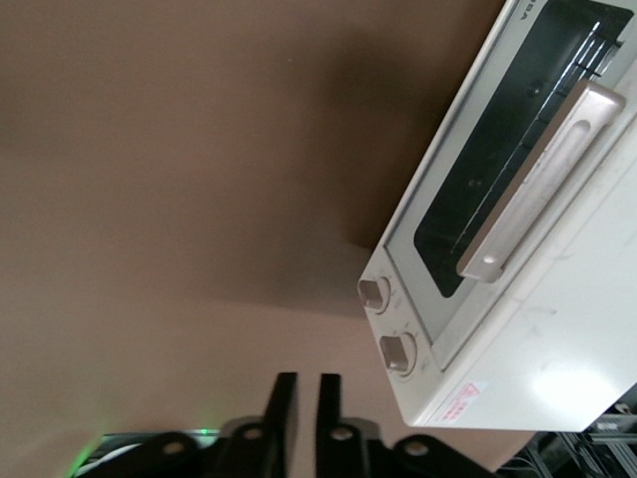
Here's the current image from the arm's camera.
Can you measure the point at (x=197, y=233) to the silver bar handle located at (x=541, y=181), in mm? around 322 millimeters
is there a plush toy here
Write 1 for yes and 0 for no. 0
